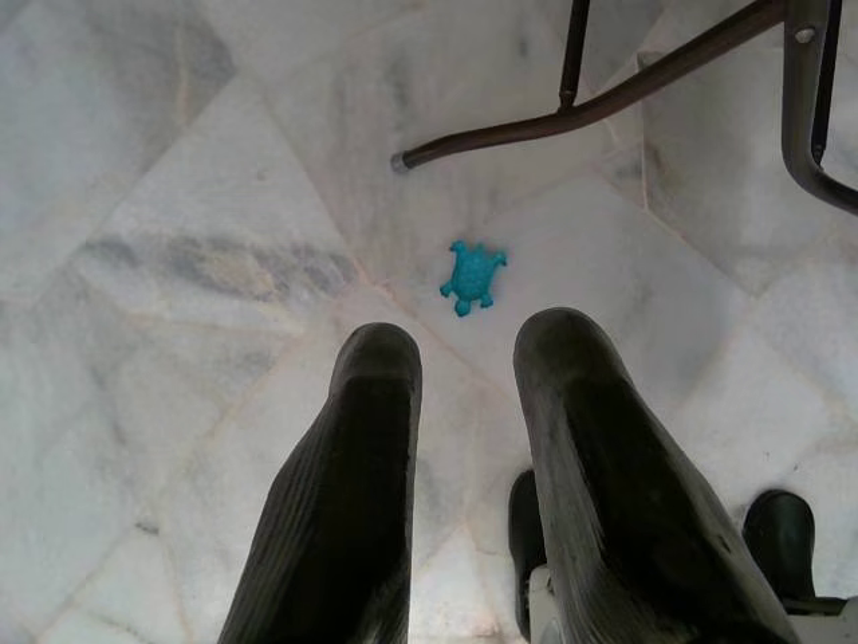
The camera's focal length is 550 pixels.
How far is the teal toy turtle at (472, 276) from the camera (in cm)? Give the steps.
Actual size ≈ 8.5 cm
Endpoints: (463, 315), (481, 245)
Size in the image = √((481 - 463)² + (315 - 245)²) = 72 px
Distance = focal length · actual size / size in the image = 550 · 8.5 / 72 = 64.9 cm
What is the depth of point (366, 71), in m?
0.672
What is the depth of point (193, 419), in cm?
65.0
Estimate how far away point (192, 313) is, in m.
0.666
